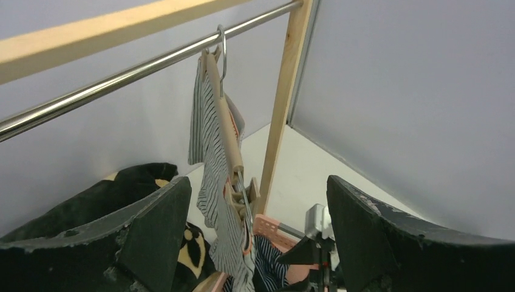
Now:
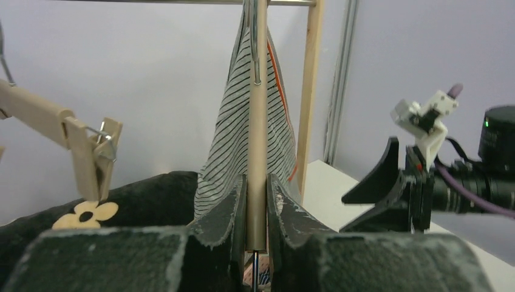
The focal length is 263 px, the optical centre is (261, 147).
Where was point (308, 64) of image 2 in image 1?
[284, 74]
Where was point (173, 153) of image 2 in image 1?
[116, 150]
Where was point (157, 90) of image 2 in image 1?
[78, 84]
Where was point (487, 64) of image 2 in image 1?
[463, 49]
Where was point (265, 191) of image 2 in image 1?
on the gripper
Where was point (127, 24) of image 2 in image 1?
out of view
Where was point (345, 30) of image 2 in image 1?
out of view
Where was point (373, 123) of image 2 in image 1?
[337, 88]
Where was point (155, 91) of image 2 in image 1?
[75, 87]
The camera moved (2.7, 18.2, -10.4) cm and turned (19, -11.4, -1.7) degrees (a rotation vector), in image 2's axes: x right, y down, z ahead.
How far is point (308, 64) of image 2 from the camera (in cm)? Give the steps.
Same point in image 1: (284, 74)
Lens distortion: small
Corrected for the turn = (284, 74) rotated by (-19, 11.4, 1.7) degrees = (338, 164)
Parallax in y = 164 − 64 = 100 px
Pixels from centre = 164 − 147 = 17 px
Depth = (focal length × move down − pixels from centre × move ahead) ÷ parallax = (263 × 18.2 − 17 × (-10.4)) ÷ 100 = (4786.6 − (-176.8)) ÷ 100 = 4963.4 ÷ 100 = 49.6 cm
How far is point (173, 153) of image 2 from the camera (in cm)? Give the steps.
Same point in image 1: (116, 150)
Lens distortion: small
Corrected for the turn = (116, 150) rotated by (-19, 11.4, 1.7) degrees = (171, 233)
Parallax in y = 233 − 153 = 80 px
Pixels from centre = 233 − 147 = 86 px
Depth = (focal length × move down − pixels from centre × move ahead) ÷ parallax = (263 × 18.2 − 86 × (-10.4)) ÷ 80 = (4786.6 − (-894.4)) ÷ 80 = 5681 ÷ 80 = 71.0 cm
